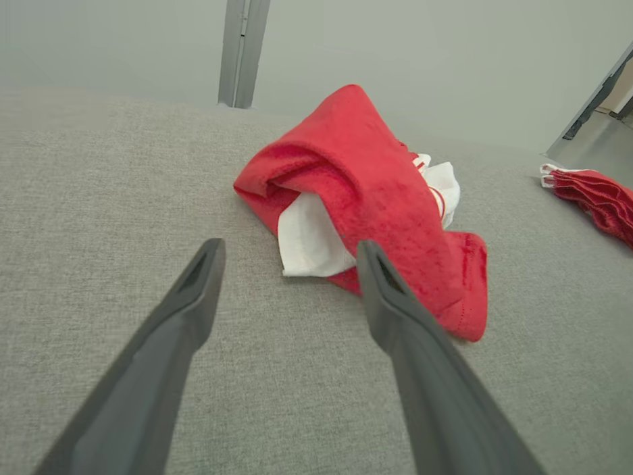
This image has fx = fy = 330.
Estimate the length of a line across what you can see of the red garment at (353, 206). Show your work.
True size ~ 17.7 cm
Opposite edges: (291, 130), (459, 336)
Apparent size = sqrt((459 - 291)**2 + (336 - 130)**2) = 266 px
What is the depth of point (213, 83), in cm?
69.6
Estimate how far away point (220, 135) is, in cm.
34.9
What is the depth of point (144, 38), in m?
0.613
